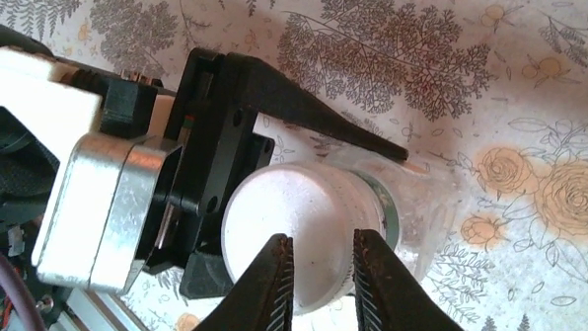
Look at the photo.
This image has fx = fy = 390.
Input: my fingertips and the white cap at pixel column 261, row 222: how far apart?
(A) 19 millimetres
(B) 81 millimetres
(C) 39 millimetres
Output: A
